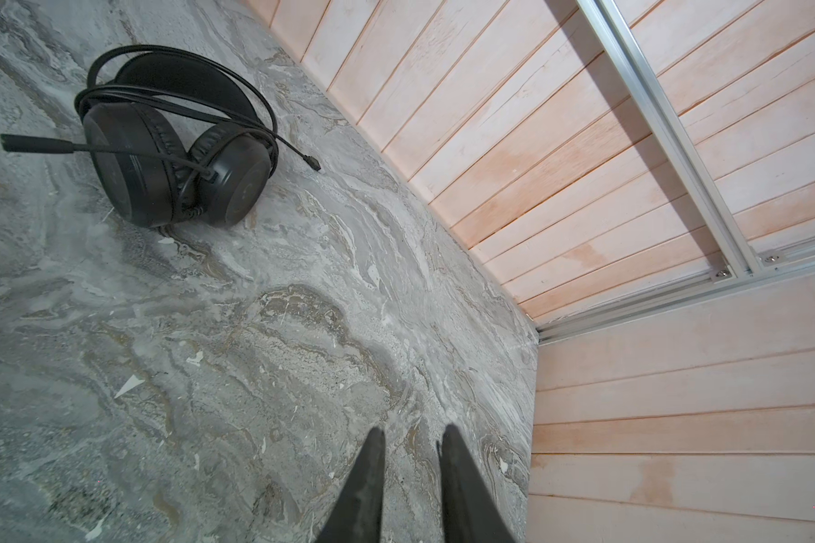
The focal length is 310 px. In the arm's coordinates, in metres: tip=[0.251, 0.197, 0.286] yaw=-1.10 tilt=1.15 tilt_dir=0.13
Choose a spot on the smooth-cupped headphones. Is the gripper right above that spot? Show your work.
Smooth-cupped headphones: pixel (164, 185)
Spot straight below the gripper: (227, 465)
Offset right in the picture: about -0.118 m
Offset up in the picture: about 0.187 m
Picture right, in the arm's axes = (cos(yaw), sin(yaw)) = (cos(-1.10), sin(-1.10)) = (0.454, -0.891)
Picture up, in the arm's axes = (-sin(yaw), cos(yaw)) = (0.891, 0.454)
Move = offset right * picture right + offset up * picture up = -0.118 * (0.454, -0.891) + 0.187 * (0.891, 0.454) = (0.113, 0.190) m
Target = tip + move = (0.251, 0.197) + (0.113, 0.190) = (0.364, 0.387) m
Distance to move = sqrt(0.113^2 + 0.190^2) = 0.221 m
Lined up (within 0.02 m)? 0.221 >= 0.02, so no
